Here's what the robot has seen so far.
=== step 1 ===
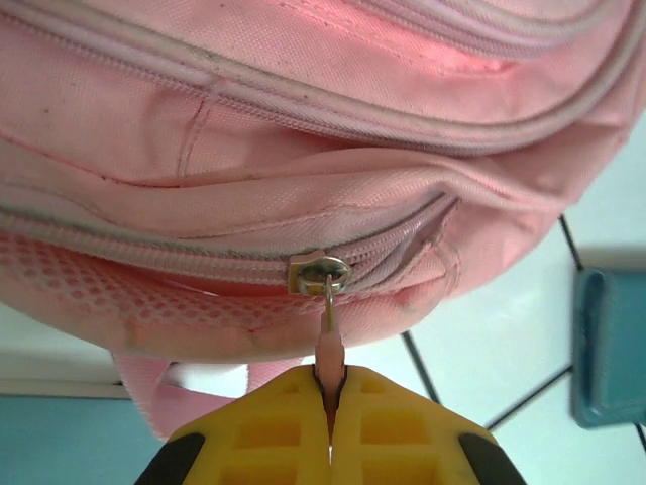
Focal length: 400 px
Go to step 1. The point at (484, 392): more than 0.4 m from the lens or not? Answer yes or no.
No
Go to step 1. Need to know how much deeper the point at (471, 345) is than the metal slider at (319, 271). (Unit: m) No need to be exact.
About 0.08 m
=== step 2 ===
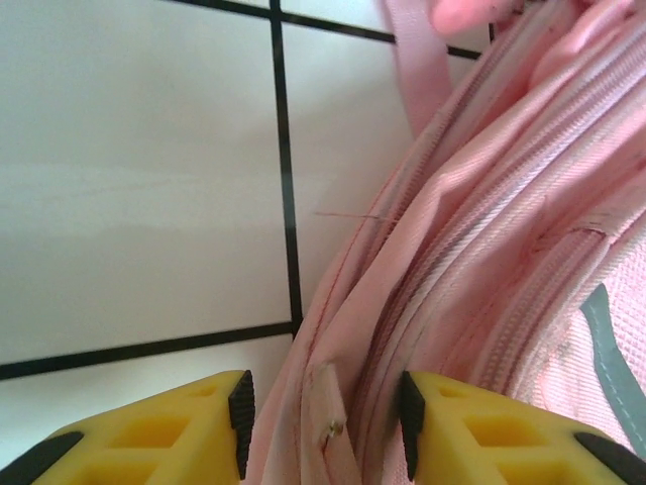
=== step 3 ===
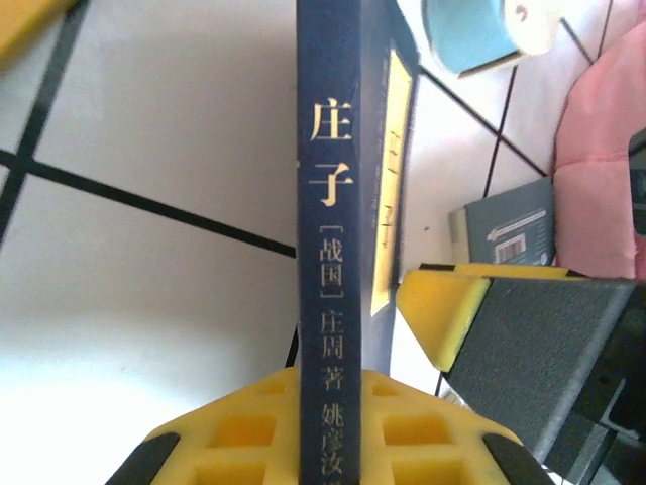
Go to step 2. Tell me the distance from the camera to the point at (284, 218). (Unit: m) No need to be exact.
About 0.13 m
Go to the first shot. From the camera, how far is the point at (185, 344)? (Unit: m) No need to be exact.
About 0.10 m
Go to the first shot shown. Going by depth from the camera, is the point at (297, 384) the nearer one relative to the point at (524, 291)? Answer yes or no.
Yes
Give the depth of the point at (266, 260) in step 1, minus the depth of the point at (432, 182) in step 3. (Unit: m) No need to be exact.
-0.10 m
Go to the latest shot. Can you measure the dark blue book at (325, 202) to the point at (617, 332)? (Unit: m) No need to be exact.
About 0.10 m
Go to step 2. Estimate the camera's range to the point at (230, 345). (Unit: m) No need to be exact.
About 0.12 m
